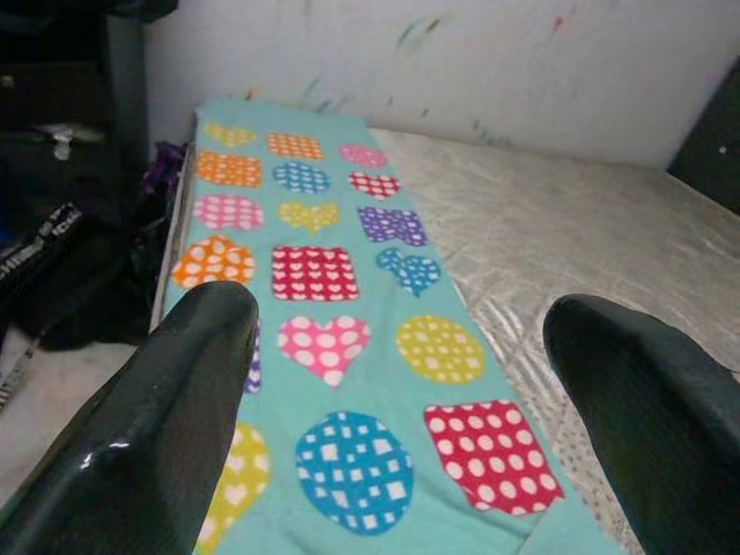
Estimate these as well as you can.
Relative to the camera, the spot at pixel x=534, y=229 is deeper than the spot at pixel x=273, y=308 by 448 mm.
The actual distance between the spot at pixel x=515, y=348 and the spot at pixel x=111, y=382 is close to 720 mm.
Depth comparison of the spot at pixel x=515, y=348 and the spot at pixel x=171, y=334: the farther is the spot at pixel x=515, y=348.
